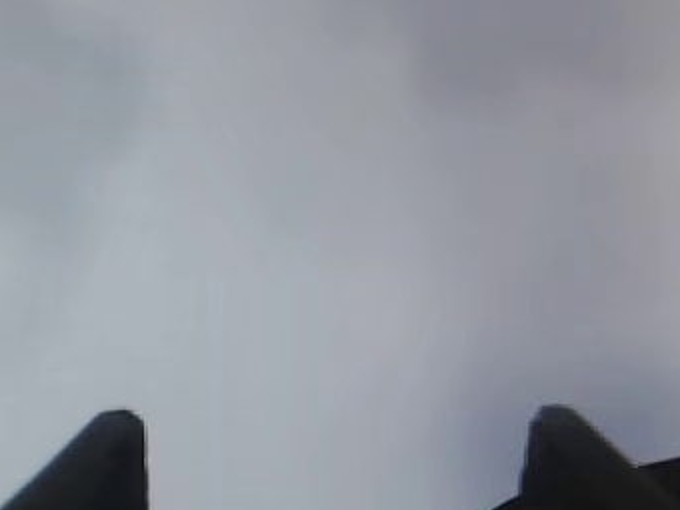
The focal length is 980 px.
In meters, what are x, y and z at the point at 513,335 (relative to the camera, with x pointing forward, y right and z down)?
(0.275, 0.048, 0.022)

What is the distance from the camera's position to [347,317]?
0.865 ft

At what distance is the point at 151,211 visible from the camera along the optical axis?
9.72 inches

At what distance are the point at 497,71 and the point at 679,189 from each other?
6.4 cm

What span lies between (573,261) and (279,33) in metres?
0.103

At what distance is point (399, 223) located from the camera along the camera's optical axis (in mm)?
262

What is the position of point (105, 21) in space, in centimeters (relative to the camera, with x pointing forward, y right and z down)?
(23.6, -5.7, -5.7)

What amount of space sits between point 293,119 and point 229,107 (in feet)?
0.055

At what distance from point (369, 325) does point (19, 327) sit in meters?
0.090

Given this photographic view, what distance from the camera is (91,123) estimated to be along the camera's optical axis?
240mm

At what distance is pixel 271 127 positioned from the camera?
24.9cm

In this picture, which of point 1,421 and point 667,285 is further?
point 667,285

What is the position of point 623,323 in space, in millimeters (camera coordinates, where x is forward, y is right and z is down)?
(282, 80, 19)

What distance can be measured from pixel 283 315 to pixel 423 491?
66mm

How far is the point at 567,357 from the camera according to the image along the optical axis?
0.921 feet

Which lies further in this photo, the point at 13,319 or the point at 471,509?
the point at 471,509

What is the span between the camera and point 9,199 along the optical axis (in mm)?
239

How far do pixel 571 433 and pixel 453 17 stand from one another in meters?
0.165

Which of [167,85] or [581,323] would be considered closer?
[167,85]

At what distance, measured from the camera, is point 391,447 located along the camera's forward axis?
0.274m

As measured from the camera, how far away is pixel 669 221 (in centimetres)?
27.9
